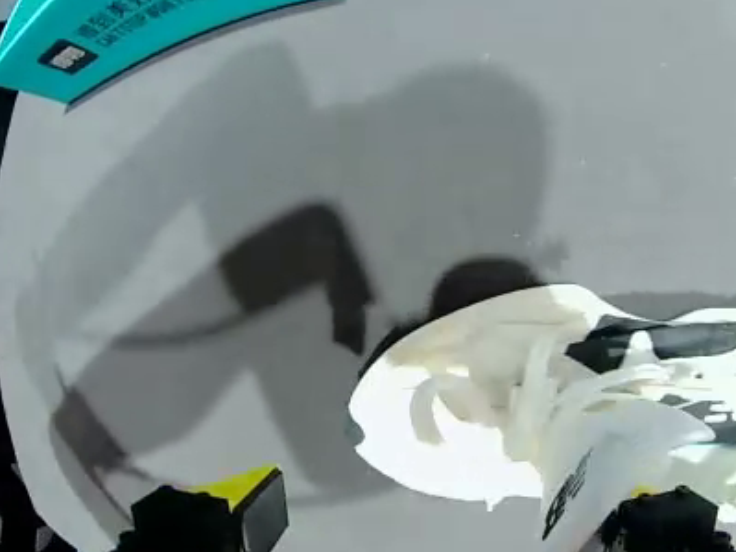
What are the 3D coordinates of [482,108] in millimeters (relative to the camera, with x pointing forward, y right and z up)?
(215, 64, 104)

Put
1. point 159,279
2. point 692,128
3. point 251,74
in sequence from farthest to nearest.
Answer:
1. point 159,279
2. point 251,74
3. point 692,128

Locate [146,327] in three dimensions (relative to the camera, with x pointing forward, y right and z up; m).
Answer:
(0.292, -0.190, -0.036)

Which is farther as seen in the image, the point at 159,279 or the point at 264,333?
the point at 159,279

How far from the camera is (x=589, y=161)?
19.8 cm

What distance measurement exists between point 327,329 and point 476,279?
0.319ft

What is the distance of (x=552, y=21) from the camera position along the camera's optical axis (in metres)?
0.20

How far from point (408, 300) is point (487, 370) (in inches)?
2.60

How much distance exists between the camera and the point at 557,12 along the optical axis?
0.650 ft

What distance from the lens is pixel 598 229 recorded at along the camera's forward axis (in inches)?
7.79

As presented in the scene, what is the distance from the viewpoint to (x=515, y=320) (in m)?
0.20

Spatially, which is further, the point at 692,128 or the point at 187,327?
the point at 187,327

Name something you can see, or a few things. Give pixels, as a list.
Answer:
- shoe [602,399]

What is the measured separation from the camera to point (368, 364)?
0.781ft

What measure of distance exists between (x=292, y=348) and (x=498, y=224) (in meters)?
0.15

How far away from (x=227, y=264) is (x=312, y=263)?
0.07 metres

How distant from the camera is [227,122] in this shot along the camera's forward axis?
265mm

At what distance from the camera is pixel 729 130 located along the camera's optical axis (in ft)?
0.54
